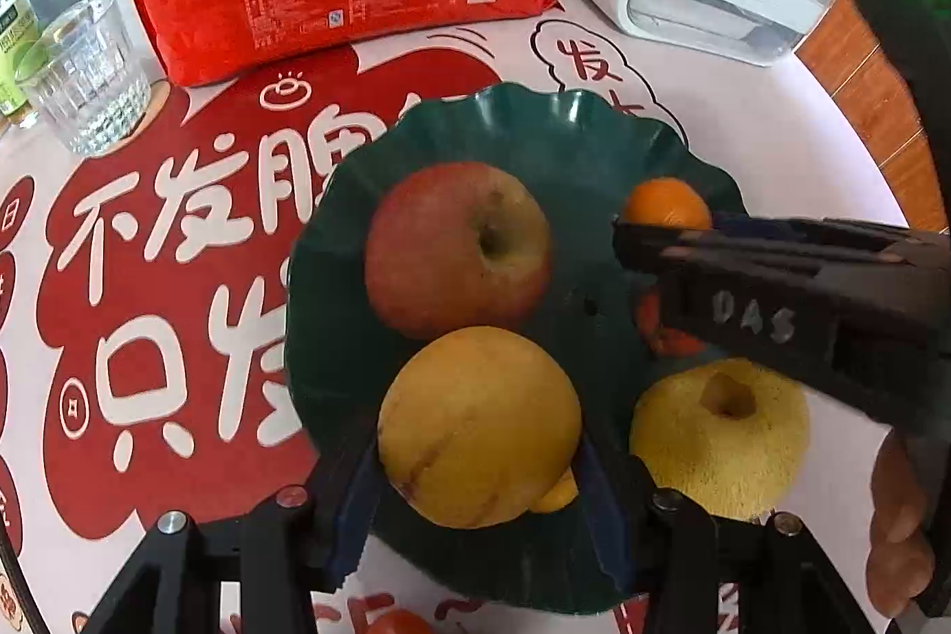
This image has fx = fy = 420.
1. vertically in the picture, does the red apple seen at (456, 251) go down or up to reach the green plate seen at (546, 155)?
up
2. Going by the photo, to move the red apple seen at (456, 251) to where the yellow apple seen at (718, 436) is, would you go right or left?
right
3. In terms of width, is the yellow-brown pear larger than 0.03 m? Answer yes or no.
yes
